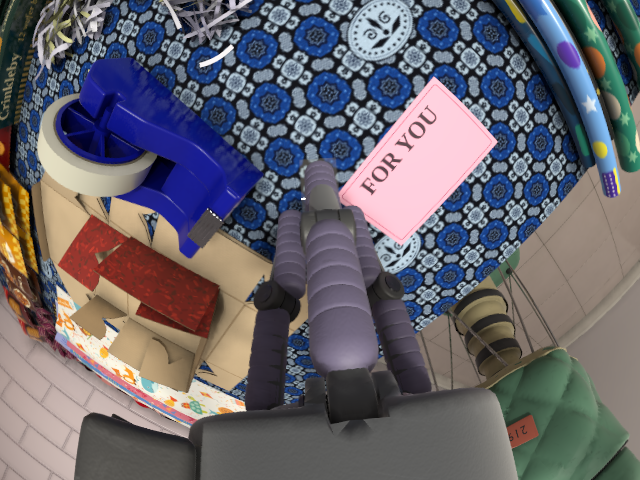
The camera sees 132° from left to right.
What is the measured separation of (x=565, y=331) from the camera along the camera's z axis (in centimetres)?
133.7

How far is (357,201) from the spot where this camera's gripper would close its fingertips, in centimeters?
10.3

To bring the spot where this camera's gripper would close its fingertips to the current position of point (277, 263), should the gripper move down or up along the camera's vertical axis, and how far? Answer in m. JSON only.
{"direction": "down", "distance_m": 0.021}

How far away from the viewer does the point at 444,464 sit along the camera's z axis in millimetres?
28

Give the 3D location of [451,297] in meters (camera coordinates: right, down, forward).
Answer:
(0.143, 0.063, 0.273)

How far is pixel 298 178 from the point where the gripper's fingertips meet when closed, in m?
0.101

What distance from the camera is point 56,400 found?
0.417 meters

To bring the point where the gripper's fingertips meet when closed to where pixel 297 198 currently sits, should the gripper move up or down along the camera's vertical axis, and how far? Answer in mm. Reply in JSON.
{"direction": "up", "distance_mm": 24}

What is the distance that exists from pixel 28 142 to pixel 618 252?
7.764 ft

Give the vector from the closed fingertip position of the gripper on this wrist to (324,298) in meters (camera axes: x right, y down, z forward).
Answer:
(0.000, 0.023, -0.075)

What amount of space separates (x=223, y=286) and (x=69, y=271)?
0.615 feet

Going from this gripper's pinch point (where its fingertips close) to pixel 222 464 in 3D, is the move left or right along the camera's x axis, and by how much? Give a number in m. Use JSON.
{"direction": "left", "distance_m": 0.017}

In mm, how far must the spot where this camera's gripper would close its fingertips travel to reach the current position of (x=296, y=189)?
103

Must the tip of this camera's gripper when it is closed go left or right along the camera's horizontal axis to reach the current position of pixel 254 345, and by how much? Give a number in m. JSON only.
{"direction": "left", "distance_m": 0.025}

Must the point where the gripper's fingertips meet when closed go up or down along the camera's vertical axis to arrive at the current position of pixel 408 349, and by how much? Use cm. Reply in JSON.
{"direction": "down", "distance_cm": 4.9}

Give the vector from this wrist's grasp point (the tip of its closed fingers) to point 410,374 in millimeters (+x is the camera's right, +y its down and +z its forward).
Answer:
(30, 56, -48)

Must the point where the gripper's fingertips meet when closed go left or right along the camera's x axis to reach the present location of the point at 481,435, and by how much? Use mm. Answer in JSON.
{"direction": "right", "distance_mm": 26}

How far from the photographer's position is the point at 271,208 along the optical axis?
0.238 m

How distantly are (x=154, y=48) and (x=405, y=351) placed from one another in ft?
0.902

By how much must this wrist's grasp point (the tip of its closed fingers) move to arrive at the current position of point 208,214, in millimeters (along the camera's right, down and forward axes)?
(-77, -7, 47)
